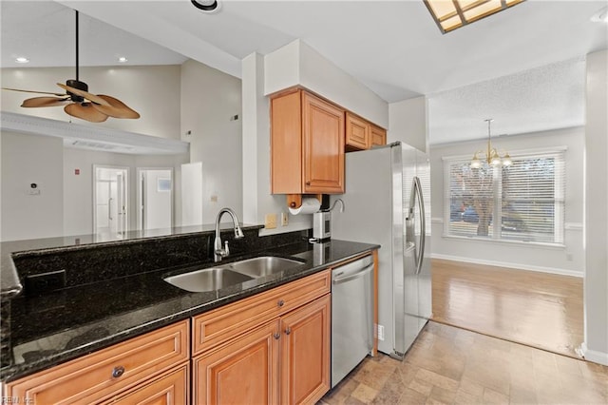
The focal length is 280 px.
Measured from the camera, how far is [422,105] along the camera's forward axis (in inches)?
124

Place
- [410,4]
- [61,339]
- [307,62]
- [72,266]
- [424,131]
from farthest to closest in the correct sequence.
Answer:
1. [424,131]
2. [307,62]
3. [410,4]
4. [72,266]
5. [61,339]

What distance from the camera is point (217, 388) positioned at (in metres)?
1.15

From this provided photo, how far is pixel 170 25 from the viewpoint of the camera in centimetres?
191

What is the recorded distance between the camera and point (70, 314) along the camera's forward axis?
101 cm

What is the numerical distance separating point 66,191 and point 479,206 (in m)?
8.65

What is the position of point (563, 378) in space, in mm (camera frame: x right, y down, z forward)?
(1910, 1295, 2051)

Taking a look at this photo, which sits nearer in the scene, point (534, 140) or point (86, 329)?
point (86, 329)

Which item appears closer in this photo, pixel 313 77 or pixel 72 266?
pixel 72 266

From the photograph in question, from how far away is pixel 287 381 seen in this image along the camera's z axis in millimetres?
1497

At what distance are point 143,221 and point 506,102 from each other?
7.53 meters

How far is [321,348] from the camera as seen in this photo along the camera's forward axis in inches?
68.8

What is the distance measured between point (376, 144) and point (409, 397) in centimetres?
237

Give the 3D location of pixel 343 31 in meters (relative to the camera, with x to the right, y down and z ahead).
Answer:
(0.28, -1.23, 2.01)

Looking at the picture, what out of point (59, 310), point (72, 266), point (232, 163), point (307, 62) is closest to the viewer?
point (59, 310)

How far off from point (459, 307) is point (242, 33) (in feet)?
11.9

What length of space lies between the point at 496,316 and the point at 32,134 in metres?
7.26

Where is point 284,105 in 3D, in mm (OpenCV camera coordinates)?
(-155, -773, 2215)

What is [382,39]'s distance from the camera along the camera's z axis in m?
2.10

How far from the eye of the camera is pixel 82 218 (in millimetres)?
6250

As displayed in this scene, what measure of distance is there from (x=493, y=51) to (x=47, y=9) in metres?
4.39

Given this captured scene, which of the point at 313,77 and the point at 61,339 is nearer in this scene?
the point at 61,339

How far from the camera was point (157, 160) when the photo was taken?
22.2 feet
